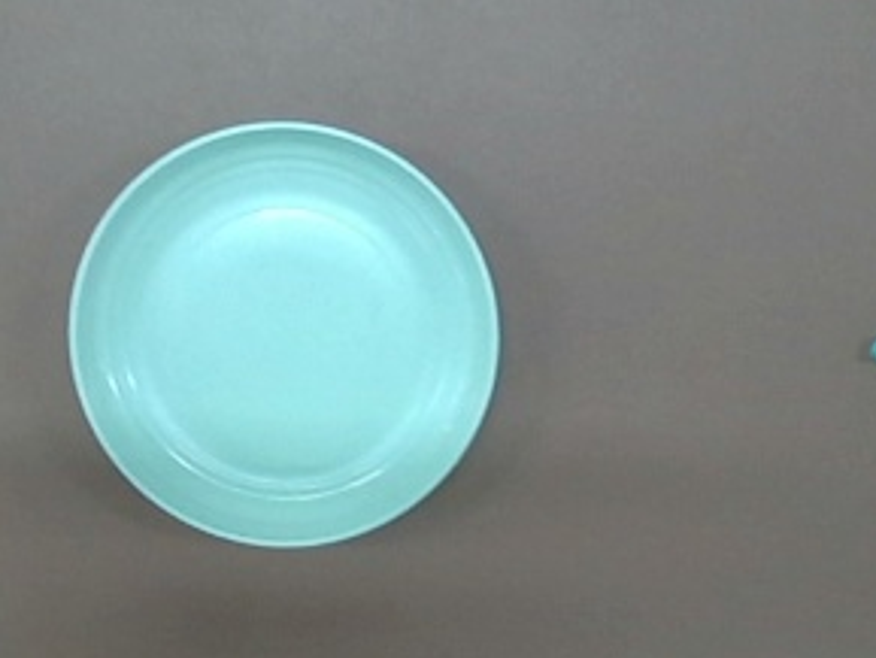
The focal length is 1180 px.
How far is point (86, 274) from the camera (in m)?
0.537
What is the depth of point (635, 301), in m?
0.566
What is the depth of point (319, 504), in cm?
56.4
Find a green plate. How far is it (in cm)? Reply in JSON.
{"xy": [286, 335], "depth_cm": 56.2}
